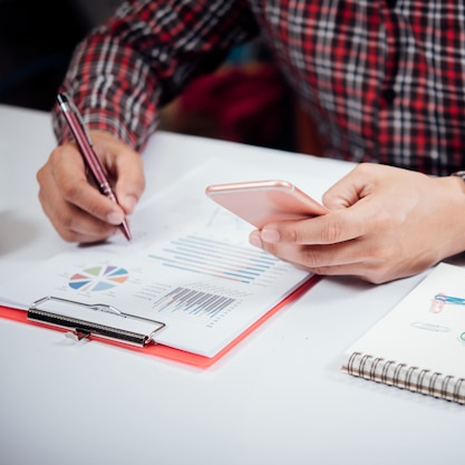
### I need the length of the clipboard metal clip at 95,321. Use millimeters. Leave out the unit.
97

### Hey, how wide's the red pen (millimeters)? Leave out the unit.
11

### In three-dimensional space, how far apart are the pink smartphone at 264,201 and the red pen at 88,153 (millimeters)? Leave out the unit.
222

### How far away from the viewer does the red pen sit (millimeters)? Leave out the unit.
966

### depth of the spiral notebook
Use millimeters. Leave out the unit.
800

